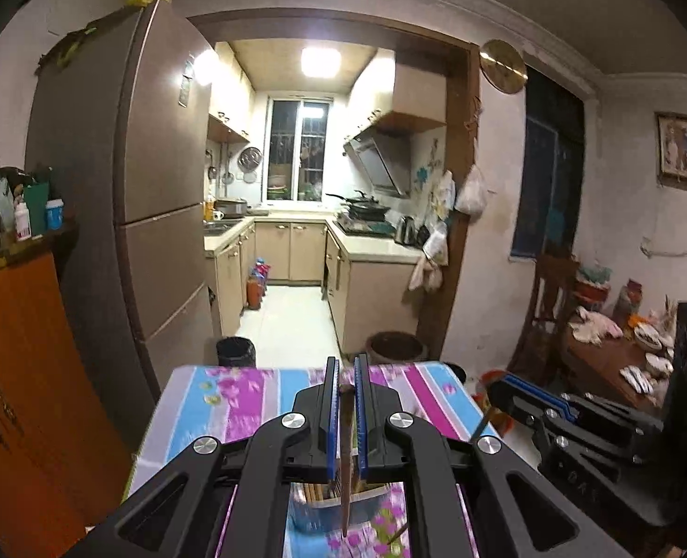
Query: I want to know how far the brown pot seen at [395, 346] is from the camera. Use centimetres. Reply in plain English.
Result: Seen from the camera, the brown pot seen at [395, 346] lies at a depth of 182.8 cm.
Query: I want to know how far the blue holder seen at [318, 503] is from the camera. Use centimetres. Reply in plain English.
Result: Seen from the camera, the blue holder seen at [318, 503] lies at a depth of 26.7 cm.
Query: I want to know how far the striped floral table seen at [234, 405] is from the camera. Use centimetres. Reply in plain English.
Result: Seen from the camera, the striped floral table seen at [234, 405] lies at a depth of 57.5 cm.
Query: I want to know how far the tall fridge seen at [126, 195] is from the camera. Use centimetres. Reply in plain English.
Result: Seen from the camera, the tall fridge seen at [126, 195] lies at a depth of 57.5 cm.
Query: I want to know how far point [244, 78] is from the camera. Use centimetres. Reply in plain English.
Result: Seen from the camera, point [244, 78] lies at a depth of 220.0 cm.
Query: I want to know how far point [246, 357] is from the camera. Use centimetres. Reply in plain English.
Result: Seen from the camera, point [246, 357] lies at a depth of 155.0 cm.
